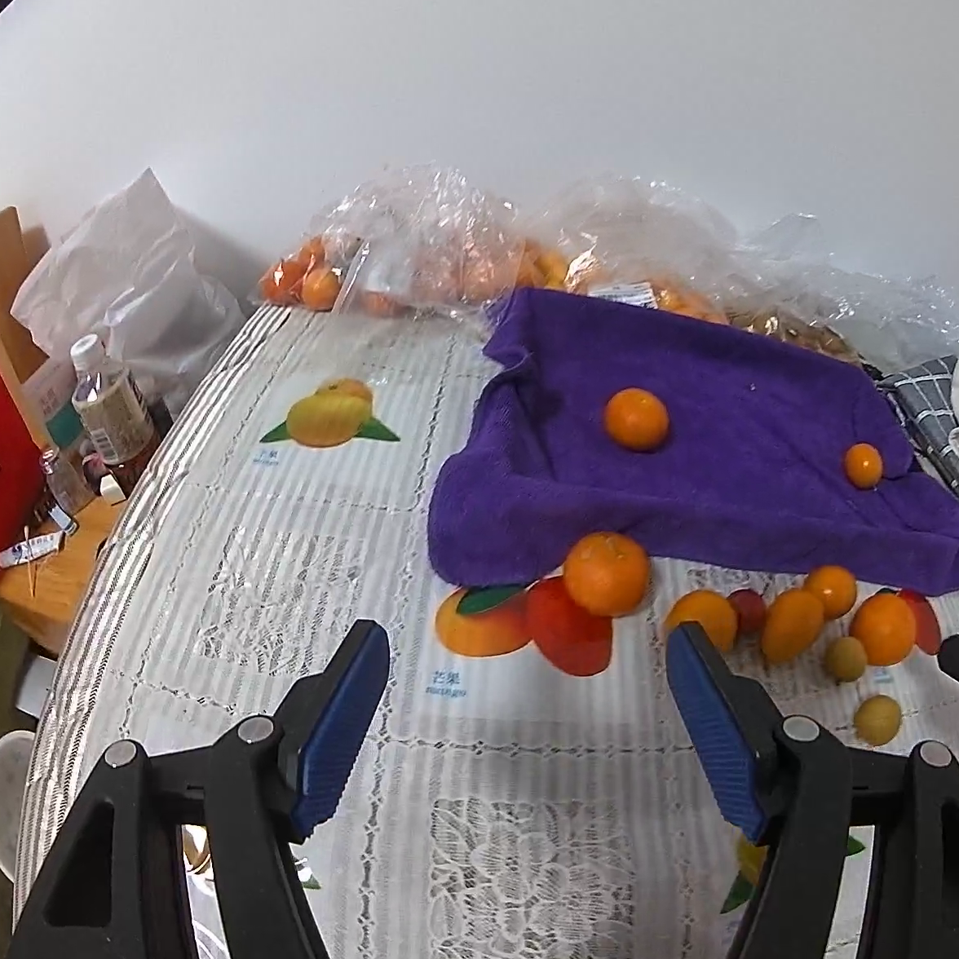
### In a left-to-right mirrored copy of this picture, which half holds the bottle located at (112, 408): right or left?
right

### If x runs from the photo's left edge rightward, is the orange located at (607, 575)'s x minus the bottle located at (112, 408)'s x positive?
yes

